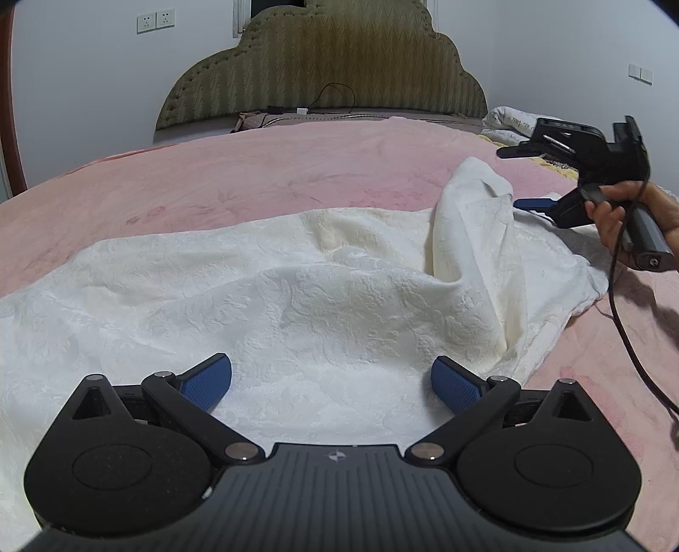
the white pants at <297, 297> depth (millimeters) ... 166
measured distance the surface at <354, 301> to the white pants at <297, 297> (millimeters) ... 30
distance from camera to the pink bed cover at <255, 170> (millimeters) ... 410
the green headboard at <323, 64> ↔ the pink bed cover at <255, 170> distance (millimeters) ... 1292
